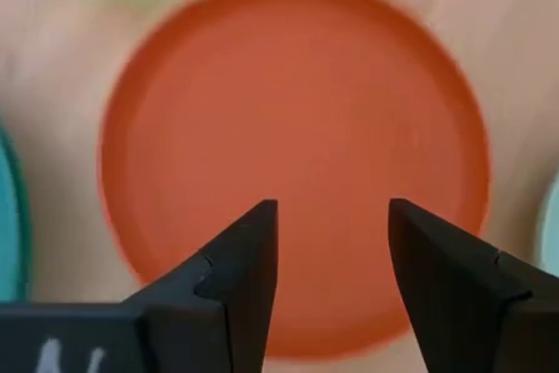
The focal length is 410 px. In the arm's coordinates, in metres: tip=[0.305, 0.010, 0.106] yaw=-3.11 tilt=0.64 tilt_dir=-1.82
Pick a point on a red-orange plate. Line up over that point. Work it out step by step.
Red-orange plate: pixel (297, 135)
Going straight down, the gripper lands at: (271, 242)
Gap right in the picture ≈ 0.014 m
Gap up in the picture ≈ 0.061 m
Picture right, in the arm's axes = (cos(yaw), sin(yaw)) = (cos(-3.11), sin(-3.11)) = (-1.000, -0.032)
Picture up, in the arm's axes = (-sin(yaw), cos(yaw)) = (0.032, -1.000)
Move = gap right * picture right + gap up * picture up = 0.014 * (-1.000, -0.032) + 0.061 * (0.032, -1.000) = (-0.012, -0.061) m
Goal = tip + move = (0.305, 0.010) + (-0.012, -0.061) = (0.293, -0.051) m
Distance to move = sqrt((-0.012)^2 + (-0.061)^2) = 0.062 m
Lined up before the move (within 0.02 m)? 0.062 >= 0.02, so no
